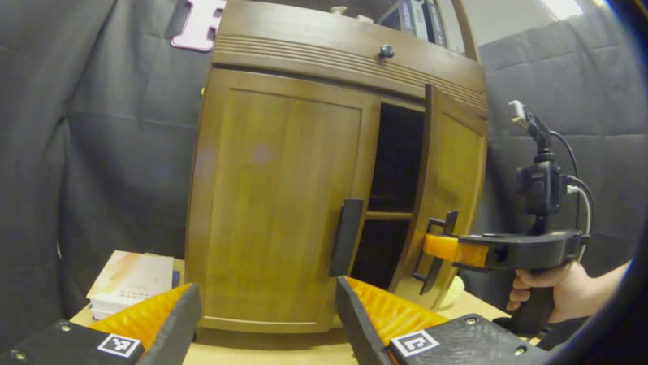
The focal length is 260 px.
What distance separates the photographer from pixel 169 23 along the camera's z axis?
1.708 ft

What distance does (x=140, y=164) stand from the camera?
0.565m

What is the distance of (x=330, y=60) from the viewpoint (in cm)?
27.2

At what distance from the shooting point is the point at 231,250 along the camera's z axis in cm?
26.8

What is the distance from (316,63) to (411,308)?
277 mm

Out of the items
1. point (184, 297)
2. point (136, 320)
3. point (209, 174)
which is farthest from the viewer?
point (209, 174)

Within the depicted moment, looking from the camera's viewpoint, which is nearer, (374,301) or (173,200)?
(374,301)

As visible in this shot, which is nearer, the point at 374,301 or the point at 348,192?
the point at 374,301

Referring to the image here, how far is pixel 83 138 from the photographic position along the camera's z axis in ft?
1.603

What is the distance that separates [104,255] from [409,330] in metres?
0.860

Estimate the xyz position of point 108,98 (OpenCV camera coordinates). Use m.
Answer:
(-0.589, -0.259, 0.501)

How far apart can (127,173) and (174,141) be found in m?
0.174

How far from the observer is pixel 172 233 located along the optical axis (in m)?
0.624

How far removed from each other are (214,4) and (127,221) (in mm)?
799

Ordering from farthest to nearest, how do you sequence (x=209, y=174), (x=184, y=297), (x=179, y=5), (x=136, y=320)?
(x=179, y=5) > (x=209, y=174) > (x=184, y=297) > (x=136, y=320)

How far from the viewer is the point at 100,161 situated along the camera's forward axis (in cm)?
52.0

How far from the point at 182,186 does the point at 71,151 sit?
0.385m

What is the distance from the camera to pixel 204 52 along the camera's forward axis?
1.895 feet

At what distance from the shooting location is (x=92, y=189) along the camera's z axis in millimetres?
523

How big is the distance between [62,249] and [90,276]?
0.140 meters

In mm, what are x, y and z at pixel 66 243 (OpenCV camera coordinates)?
(-784, 257, 497)

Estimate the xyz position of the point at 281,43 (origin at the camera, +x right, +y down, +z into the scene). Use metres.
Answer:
(-0.041, -0.177, 0.251)

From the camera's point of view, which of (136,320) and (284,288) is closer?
(136,320)
